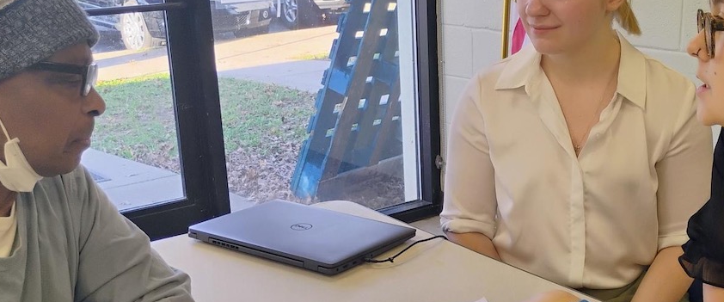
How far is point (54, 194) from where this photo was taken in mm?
1192

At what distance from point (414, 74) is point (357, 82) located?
0.23 meters

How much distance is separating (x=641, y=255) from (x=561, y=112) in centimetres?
33

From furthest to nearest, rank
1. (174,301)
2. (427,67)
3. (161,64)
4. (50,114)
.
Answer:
(427,67) > (161,64) > (174,301) > (50,114)

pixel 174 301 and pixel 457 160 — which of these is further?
pixel 457 160

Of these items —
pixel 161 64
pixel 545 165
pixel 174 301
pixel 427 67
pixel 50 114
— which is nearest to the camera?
pixel 50 114

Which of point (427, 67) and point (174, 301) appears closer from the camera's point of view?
point (174, 301)

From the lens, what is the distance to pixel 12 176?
1038 mm

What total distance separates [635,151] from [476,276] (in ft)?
1.45

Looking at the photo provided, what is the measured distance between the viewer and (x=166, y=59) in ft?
8.56

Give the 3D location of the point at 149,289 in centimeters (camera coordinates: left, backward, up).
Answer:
(32, -124, -21)

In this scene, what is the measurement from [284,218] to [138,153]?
4.07ft

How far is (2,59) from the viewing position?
38.6 inches

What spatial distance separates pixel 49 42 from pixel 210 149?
1.73 m

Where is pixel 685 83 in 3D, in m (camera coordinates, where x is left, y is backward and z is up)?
(-0.65, -1.61, 0.14)

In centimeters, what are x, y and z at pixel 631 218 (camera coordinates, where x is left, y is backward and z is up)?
(-54, -160, -13)

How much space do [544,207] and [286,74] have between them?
1562 mm

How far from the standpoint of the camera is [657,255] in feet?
5.31

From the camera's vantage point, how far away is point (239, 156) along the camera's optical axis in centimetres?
298

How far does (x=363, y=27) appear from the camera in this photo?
3.10 meters

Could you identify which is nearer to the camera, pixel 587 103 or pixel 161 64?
pixel 587 103

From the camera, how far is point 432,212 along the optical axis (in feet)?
10.8

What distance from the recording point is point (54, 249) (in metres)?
1.15
